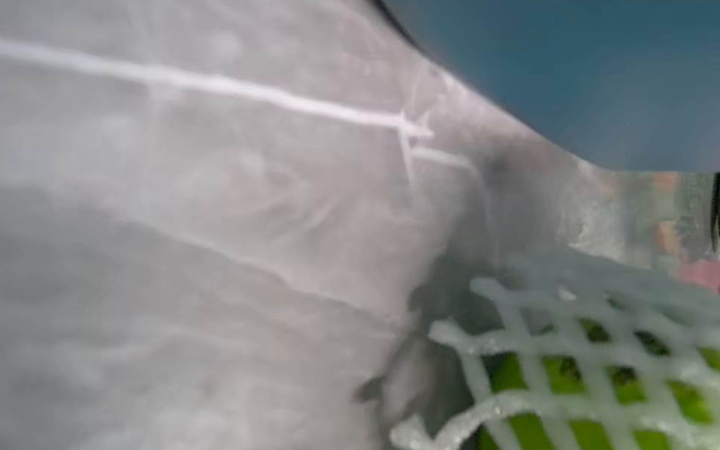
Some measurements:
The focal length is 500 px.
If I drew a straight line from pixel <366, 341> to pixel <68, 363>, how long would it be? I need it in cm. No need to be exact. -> They're about 4 centimeters apart.
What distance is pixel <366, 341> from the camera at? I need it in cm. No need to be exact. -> I'd estimate 7 centimeters.
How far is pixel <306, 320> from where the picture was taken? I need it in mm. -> Around 64 millimeters.
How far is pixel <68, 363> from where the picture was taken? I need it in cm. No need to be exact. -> Looks like 5 centimeters.
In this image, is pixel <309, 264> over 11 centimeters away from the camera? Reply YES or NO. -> NO
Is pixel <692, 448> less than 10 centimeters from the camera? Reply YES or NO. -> YES
